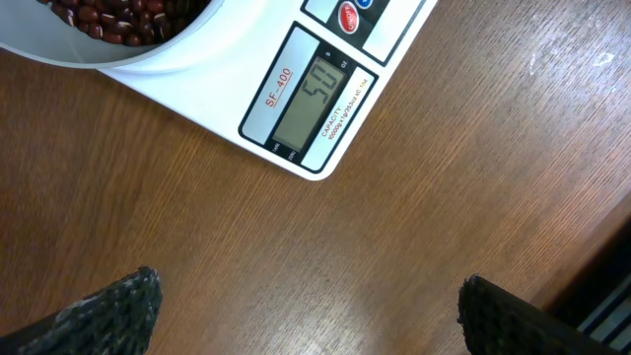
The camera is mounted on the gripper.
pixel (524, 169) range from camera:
0.221 metres.
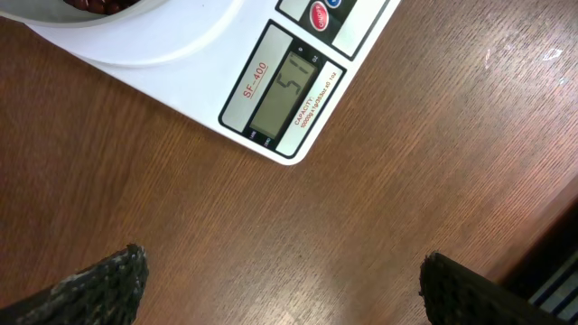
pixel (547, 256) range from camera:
0.248 metres.
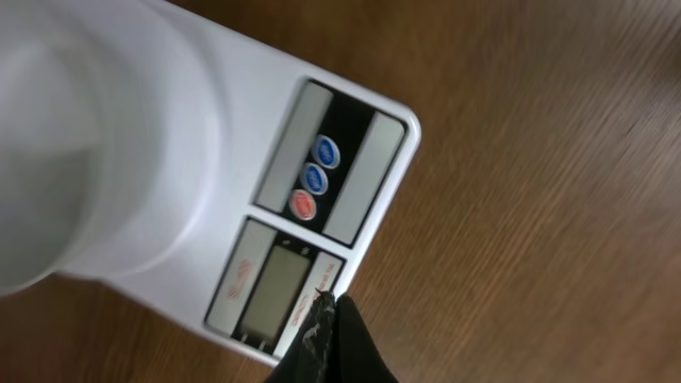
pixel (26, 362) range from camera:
0.238 metres.
